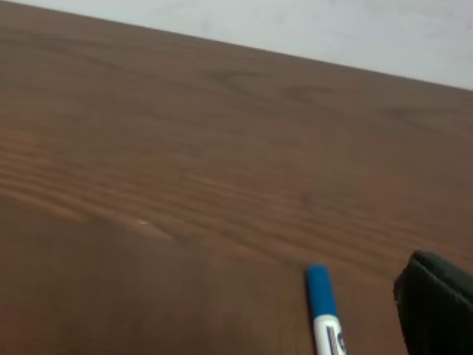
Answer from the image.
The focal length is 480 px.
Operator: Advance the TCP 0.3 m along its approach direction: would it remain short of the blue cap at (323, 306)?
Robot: Nope.
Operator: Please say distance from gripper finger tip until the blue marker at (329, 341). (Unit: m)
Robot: My estimate: 0.205 m.
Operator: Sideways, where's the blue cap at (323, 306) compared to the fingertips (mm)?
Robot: From here, 87 mm to the right.
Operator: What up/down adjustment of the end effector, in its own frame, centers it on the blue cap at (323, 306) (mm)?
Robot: It's 154 mm down in the gripper's frame.
